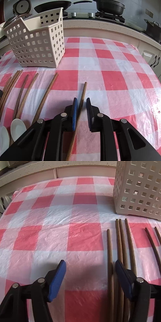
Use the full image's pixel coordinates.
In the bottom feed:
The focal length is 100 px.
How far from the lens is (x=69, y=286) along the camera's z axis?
11.8cm

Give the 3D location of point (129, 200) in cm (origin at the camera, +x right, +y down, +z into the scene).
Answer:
(8.8, -7.5, 14.8)

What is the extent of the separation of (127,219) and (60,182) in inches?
10.43

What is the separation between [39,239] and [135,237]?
6.80 inches

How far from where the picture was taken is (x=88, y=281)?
0.120m

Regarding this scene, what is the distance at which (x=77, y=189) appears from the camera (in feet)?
0.812

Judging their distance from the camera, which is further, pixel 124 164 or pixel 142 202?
pixel 142 202

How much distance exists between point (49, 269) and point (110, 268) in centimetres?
8.8

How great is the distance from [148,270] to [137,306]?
9.8 centimetres

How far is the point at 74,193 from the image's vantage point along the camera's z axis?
23.6cm

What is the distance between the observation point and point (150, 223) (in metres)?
0.164

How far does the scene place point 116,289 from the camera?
0.359ft

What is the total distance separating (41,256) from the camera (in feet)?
0.473

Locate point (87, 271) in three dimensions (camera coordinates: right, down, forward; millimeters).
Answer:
(9, 41, 127)

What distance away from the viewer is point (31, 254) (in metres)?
0.146

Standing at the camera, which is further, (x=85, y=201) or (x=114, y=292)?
(x=85, y=201)

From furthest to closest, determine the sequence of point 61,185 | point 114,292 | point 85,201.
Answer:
point 61,185 → point 85,201 → point 114,292
